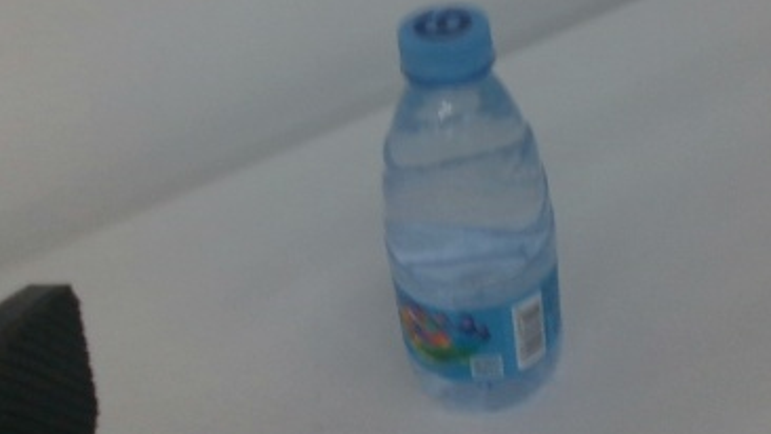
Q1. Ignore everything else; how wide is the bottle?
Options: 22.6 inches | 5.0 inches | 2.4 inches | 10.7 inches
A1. 2.4 inches

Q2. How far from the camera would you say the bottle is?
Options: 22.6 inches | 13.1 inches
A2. 13.1 inches

